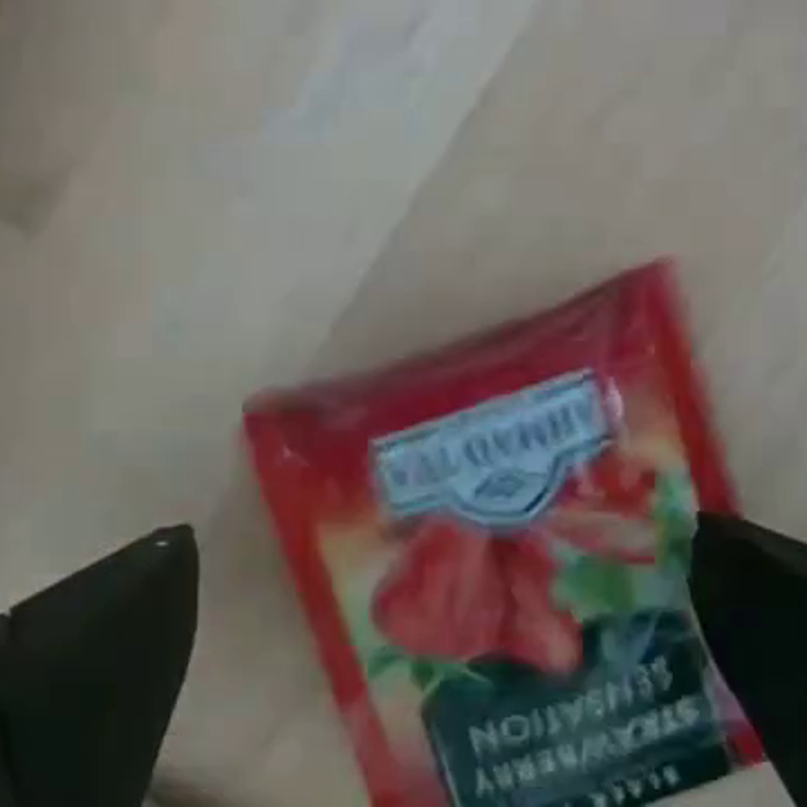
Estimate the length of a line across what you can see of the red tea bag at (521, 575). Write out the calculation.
True size: about 6.7 cm
Edges: (319, 644), (731, 505)
Size in the image = sqrt((731 - 319)^2 + (644 - 505)^2) = 435 px
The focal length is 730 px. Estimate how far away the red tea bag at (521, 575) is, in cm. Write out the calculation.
Depth = focal length * true size / size in the image = 730 * 6.7 / 435 = 11.2 cm
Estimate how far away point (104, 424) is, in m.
0.121
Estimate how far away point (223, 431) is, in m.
0.119
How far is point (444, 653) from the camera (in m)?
0.113
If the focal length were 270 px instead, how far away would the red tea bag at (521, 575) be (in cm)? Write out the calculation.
Depth = focal length * true size / size in the image = 270 * 6.7 / 435 = 4.2 cm
